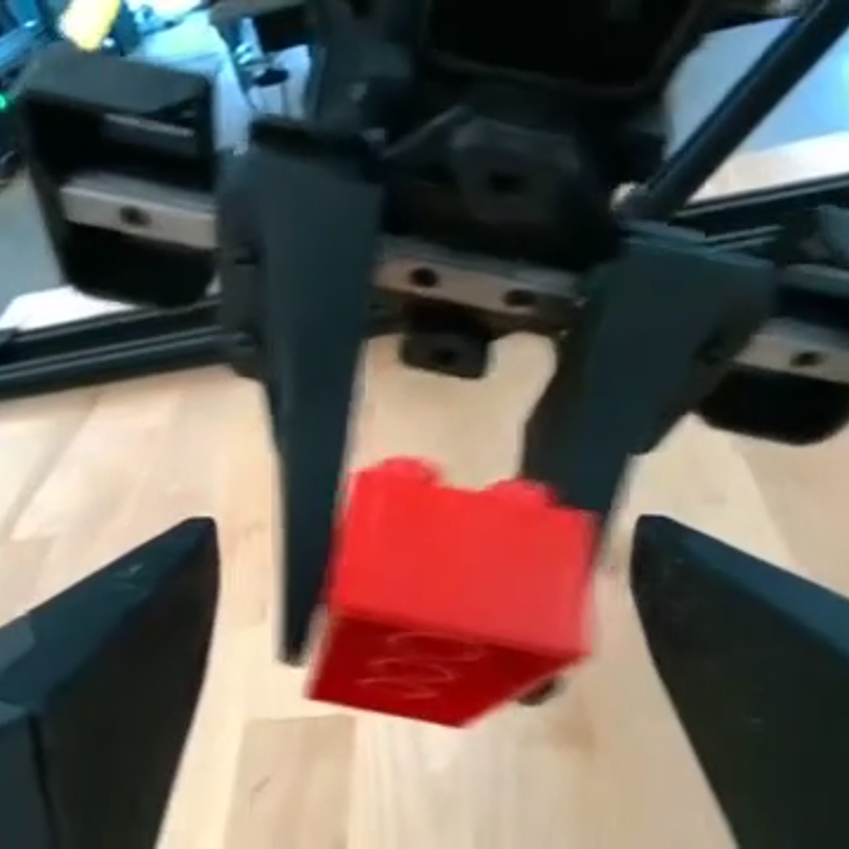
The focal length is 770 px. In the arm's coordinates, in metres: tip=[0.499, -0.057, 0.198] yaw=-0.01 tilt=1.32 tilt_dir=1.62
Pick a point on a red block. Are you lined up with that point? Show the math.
Red block: at (458, 593)
Going straight down, the gripper lands at: (423, 564)
Gap right in the image ≈ 0.004 m
Gap up in the image ≈ -0.012 m
Image right, in the arm's axes = (cos(yaw), sin(yaw)) = (cos(-0.01), sin(-0.01)) = (1.000, -0.010)
Image up, in the arm's axes = (-sin(yaw), cos(yaw)) = (0.010, 1.000)
Move = gap right × image right + gap up × image up = 0.004 × (1.000, -0.010) + (-0.012) × (0.010, 1.000) = (0.004, -0.012) m
Target = tip + move = (0.499, -0.057) + (0.004, -0.012) = (0.503, -0.069) m
Length of the move = √(0.004² + (-0.012)²) = 0.013 m
Lined up (within 0.02 m)? 0.013 < 0.02, so yes
